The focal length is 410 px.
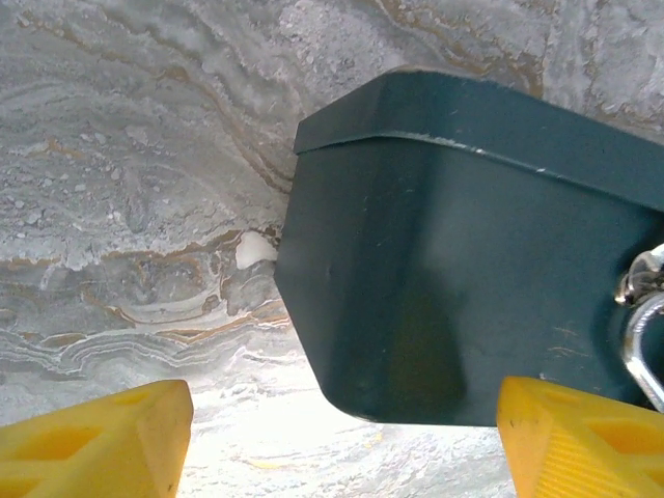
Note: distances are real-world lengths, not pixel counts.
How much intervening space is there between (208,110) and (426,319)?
0.504ft

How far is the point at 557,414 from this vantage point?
0.07m

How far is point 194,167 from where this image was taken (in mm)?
195

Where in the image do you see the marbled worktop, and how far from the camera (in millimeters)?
(135,156), 187 millimeters

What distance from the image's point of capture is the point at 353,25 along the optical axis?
8.48 inches

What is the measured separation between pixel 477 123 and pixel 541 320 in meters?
0.06

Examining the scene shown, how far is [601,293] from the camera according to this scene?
0.11 meters

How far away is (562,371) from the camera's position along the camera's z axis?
0.364ft

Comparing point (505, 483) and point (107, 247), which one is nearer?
point (107, 247)

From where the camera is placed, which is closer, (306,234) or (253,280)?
(306,234)

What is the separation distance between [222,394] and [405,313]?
14.3 centimetres

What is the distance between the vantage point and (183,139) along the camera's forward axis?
0.632ft

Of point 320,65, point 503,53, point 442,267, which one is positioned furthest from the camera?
point 503,53

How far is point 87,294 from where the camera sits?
0.602 ft

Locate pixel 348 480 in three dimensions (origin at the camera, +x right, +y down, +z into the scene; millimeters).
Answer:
(6, 130, 227)

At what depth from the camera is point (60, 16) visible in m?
0.17

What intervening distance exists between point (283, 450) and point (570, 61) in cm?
29.3

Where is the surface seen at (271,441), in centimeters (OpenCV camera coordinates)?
(-3.5, 10.1, 21.2)
